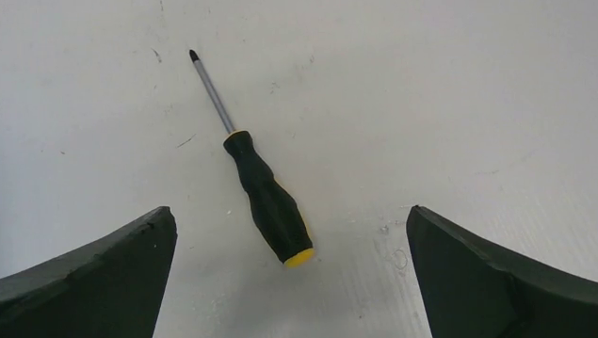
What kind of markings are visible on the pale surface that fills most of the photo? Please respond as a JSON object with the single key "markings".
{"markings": "small dark scuffs and scratches"}

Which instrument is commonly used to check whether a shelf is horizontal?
A spirit level

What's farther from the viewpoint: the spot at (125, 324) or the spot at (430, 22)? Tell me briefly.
The spot at (430, 22), I'd say.

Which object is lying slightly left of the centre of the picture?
The object is a screwdriver.

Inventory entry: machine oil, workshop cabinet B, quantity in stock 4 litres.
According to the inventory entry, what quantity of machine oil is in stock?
4 litres

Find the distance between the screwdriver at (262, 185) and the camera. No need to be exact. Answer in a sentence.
It's about 233mm away.

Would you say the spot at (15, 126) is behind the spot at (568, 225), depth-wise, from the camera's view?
Yes.

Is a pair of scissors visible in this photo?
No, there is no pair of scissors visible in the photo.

